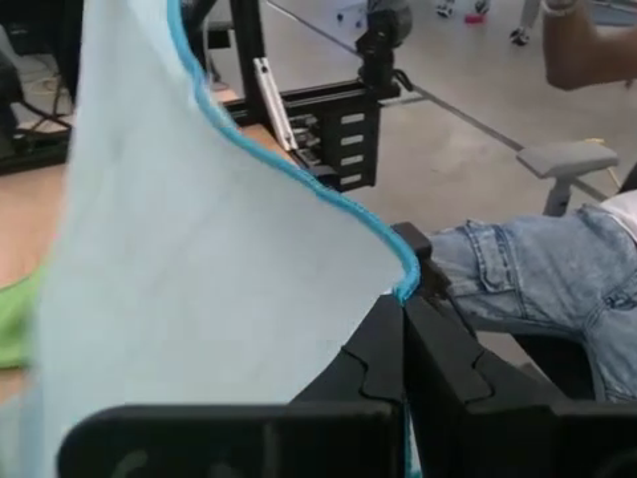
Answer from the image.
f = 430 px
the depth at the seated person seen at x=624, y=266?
26.0 inches

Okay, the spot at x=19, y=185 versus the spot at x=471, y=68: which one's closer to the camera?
the spot at x=19, y=185

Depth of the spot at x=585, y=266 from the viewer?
26.1 inches

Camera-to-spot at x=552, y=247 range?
26.9 inches

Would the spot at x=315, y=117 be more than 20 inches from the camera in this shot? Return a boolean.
true

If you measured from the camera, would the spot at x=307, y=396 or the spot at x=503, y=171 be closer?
the spot at x=307, y=396

